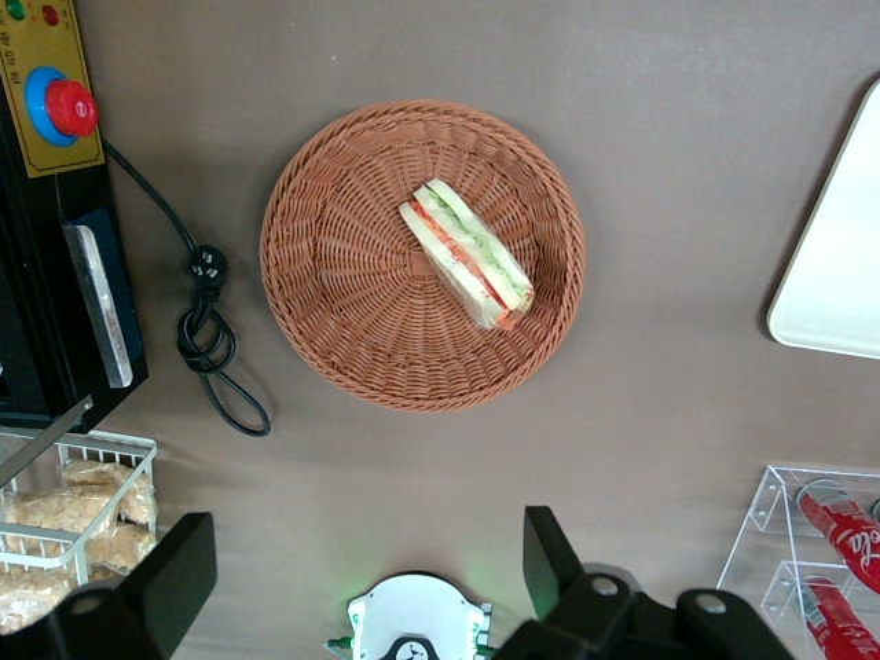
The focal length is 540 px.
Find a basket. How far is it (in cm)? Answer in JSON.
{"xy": [344, 318], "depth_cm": 54.8}
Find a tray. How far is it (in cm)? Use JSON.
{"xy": [836, 275], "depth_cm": 52.8}
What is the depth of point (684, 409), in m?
0.601
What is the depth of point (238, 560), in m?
0.719
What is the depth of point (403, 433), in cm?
62.5
